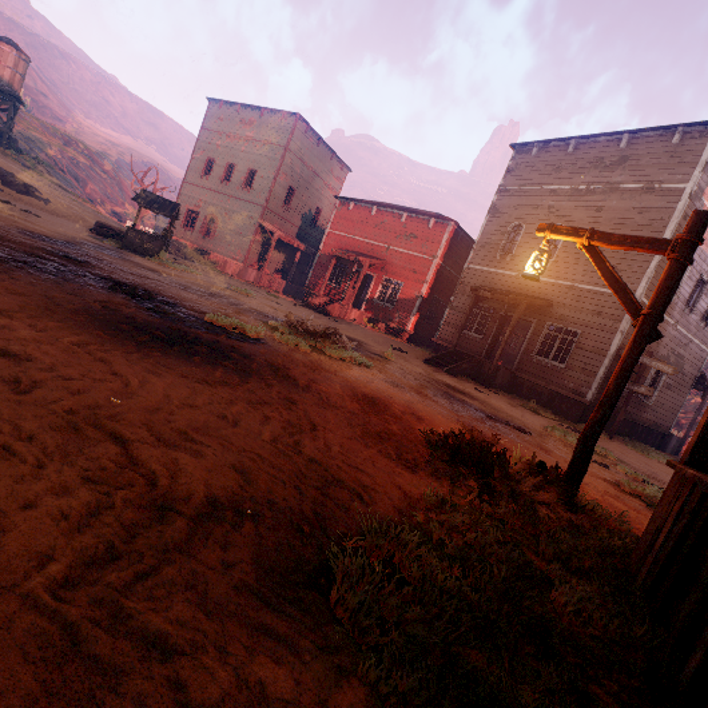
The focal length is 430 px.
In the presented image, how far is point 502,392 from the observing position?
1725 cm

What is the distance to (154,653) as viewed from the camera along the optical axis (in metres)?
1.31

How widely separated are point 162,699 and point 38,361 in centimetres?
262

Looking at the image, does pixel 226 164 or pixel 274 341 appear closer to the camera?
pixel 274 341

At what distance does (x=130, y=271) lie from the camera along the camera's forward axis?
9.78 m

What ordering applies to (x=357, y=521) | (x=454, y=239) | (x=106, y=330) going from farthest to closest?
(x=454, y=239)
(x=106, y=330)
(x=357, y=521)

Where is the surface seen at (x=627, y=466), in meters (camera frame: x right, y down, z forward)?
(6.51, 2.70, 10.78)

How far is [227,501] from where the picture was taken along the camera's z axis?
2.26 m

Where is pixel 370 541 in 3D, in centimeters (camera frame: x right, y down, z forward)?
(8, 102, 236)

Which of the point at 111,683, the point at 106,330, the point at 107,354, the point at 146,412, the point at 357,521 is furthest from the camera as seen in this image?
the point at 106,330

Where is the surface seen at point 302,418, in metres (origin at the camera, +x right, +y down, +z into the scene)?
(-0.52, 0.63, 4.17)

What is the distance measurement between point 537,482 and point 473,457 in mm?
777

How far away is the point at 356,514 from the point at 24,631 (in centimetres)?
182

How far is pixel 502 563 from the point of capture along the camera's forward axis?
9.50ft

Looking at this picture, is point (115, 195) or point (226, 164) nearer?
point (226, 164)

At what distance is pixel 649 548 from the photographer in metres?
3.44

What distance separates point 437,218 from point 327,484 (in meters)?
22.1

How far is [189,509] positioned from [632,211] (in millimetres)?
19065

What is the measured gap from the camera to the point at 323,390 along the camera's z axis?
18.9 feet

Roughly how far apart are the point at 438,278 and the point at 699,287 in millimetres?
10969

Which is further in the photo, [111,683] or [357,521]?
[357,521]

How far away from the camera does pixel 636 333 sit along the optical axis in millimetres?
4739

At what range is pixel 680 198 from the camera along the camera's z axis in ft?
50.2
